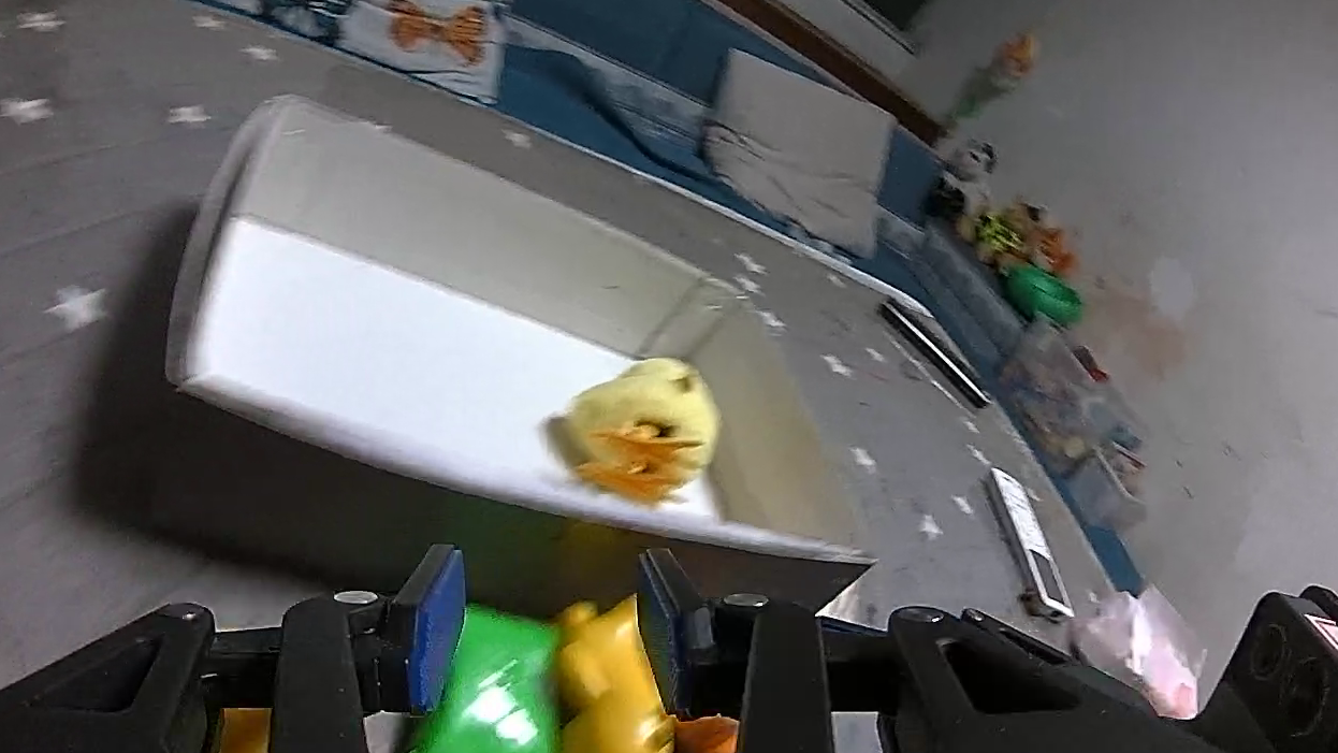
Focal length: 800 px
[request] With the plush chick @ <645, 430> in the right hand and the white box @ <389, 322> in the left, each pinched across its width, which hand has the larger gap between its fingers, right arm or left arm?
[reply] left arm
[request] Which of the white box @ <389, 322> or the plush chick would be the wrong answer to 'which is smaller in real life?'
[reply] the white box
